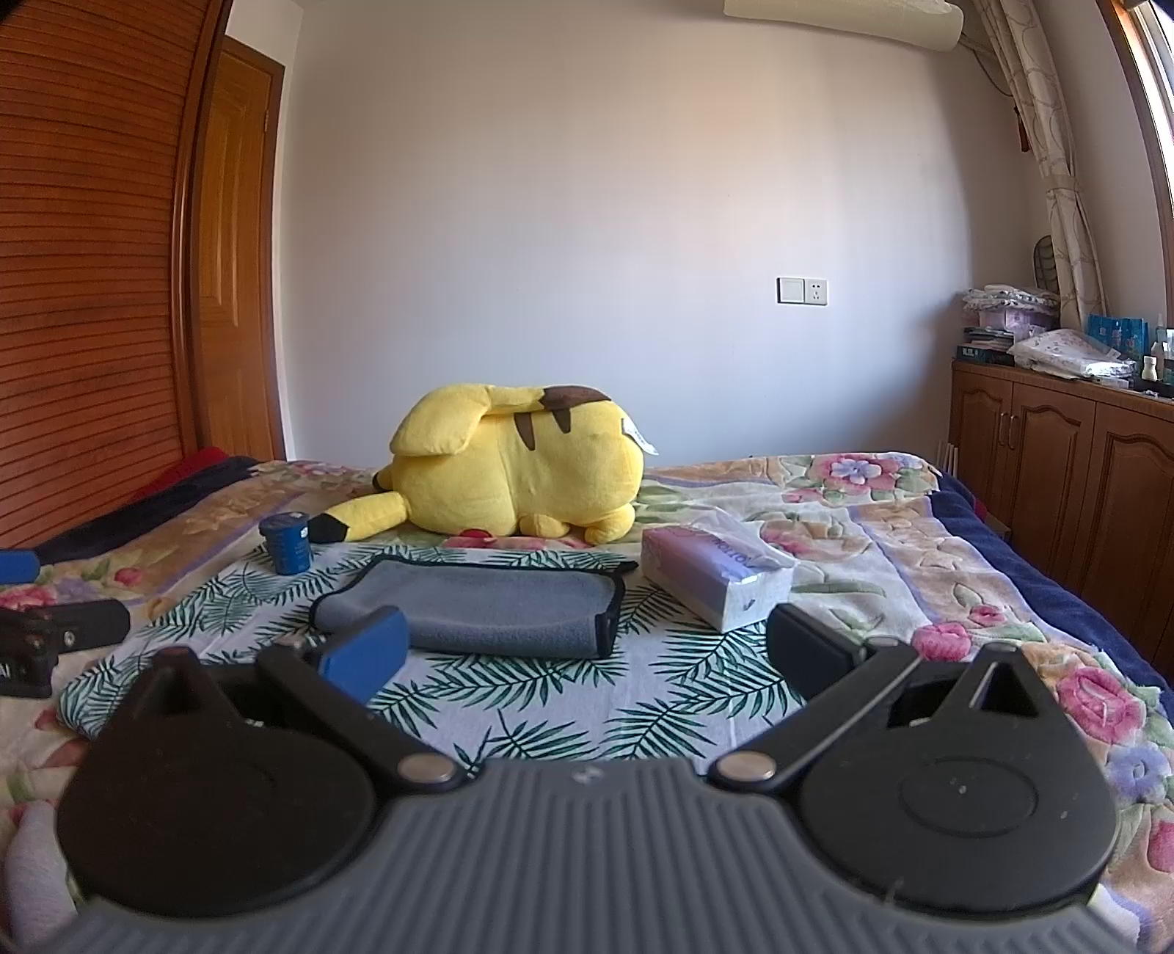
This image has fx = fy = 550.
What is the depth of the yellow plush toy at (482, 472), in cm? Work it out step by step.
Actual span ≈ 21.1 cm
Edge pixels: (482, 529), (483, 385)
Span in pixels = √((483 − 482)² + (529 − 385)²) = 144 px
Depth = focal length × actual span / span in pixels = 550 × 21.1 / 144 = 80.6 cm
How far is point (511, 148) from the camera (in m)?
1.547
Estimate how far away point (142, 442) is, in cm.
75.1
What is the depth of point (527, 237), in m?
1.626
